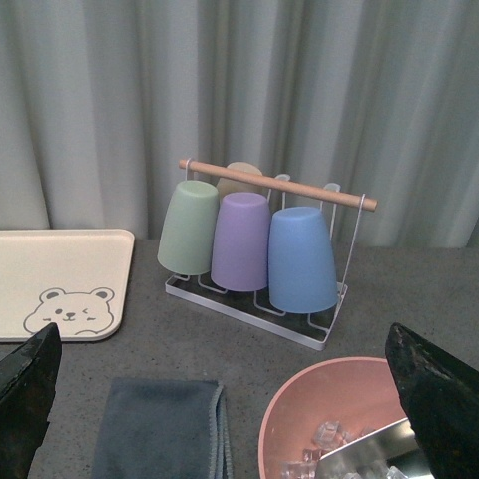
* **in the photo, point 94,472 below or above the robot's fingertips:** below
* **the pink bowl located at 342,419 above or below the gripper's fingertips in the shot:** below
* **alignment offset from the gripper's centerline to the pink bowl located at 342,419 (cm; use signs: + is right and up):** (13.2, -23.7)
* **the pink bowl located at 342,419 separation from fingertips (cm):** 30.9
